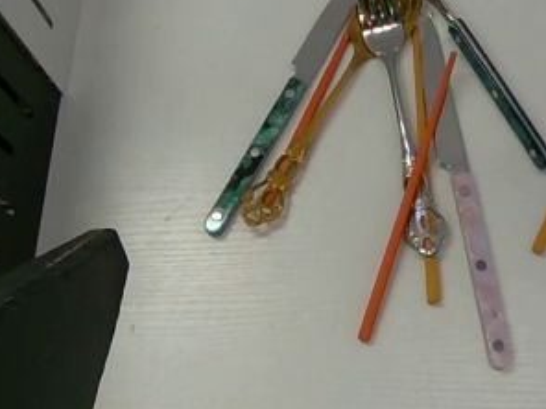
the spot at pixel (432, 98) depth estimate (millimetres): 454
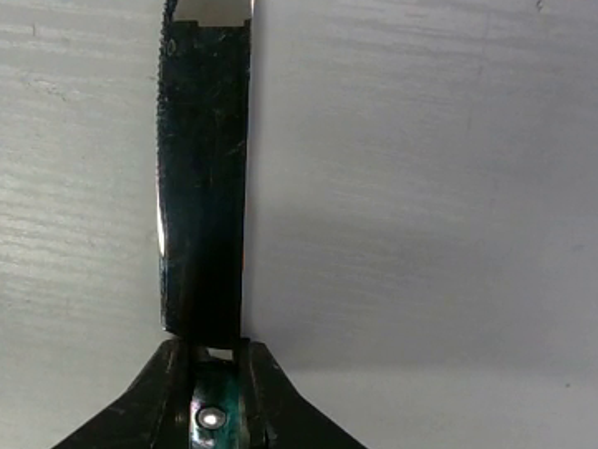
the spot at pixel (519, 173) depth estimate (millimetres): 134
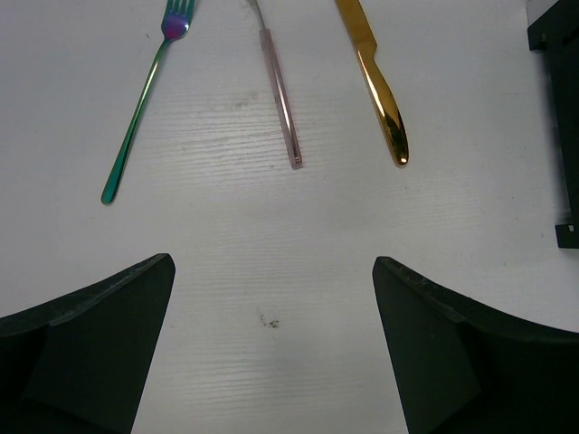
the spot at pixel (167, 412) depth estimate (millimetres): 288
